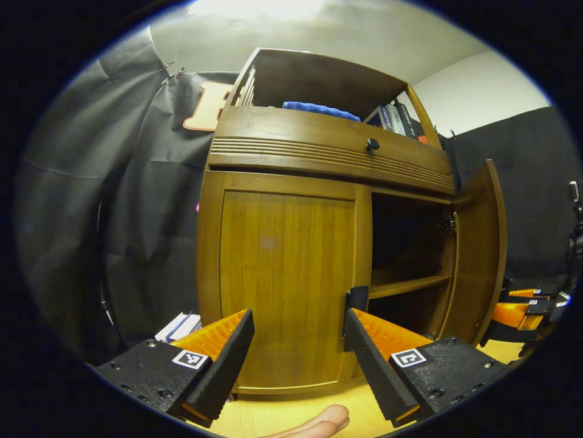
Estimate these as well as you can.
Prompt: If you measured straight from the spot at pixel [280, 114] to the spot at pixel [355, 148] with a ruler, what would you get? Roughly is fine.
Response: 16 cm

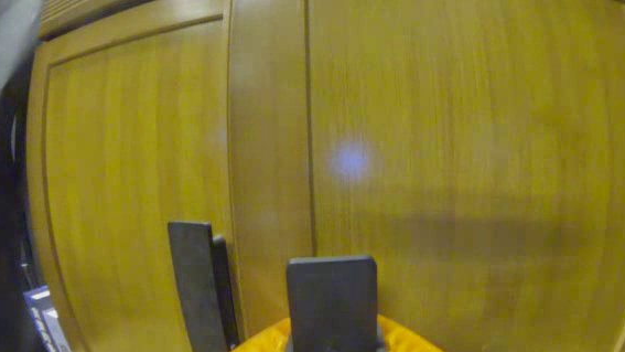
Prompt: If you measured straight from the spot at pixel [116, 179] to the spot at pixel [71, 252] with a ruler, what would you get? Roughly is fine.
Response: 11 cm

